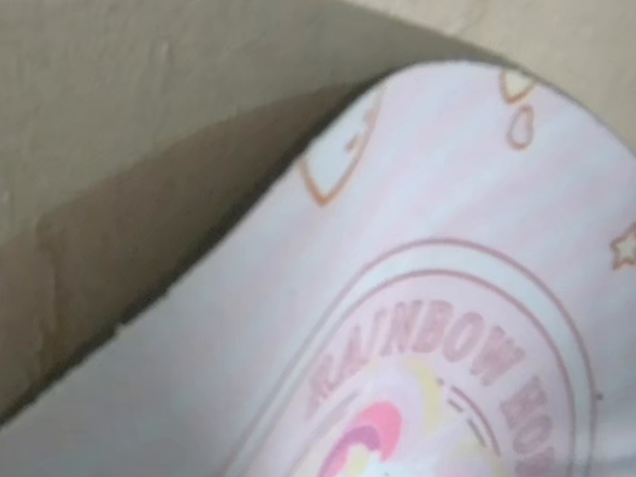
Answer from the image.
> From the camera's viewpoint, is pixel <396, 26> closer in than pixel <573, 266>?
yes
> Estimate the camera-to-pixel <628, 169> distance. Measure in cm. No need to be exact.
11 centimeters
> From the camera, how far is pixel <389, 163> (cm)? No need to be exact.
8 centimeters
